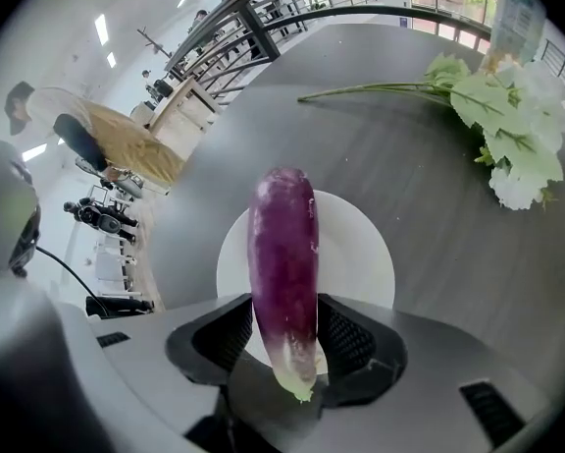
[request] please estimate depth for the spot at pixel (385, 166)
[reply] The camera is 9.4 centimetres from the spot at pixel (385, 166).
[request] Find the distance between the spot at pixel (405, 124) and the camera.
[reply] 9.2 centimetres, roughly.
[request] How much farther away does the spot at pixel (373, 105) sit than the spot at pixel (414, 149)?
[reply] 2.5 centimetres, approximately.
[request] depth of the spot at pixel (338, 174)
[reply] Roughly 11.0 centimetres.
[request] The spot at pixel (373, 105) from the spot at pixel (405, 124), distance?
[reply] They're about 4.0 centimetres apart.
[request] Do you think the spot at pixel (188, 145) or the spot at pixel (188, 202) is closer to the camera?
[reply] Closer: the spot at pixel (188, 202)
